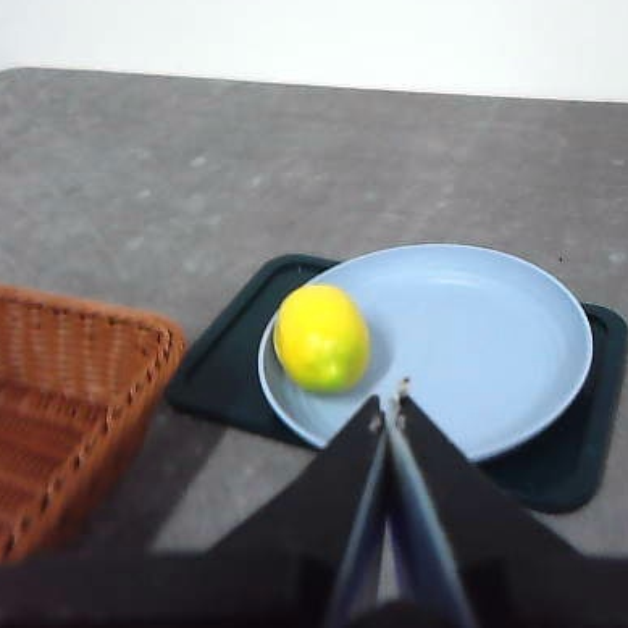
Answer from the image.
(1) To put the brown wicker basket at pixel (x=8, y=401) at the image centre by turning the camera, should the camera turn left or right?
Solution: Left
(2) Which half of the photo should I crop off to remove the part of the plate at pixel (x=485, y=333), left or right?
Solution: Right
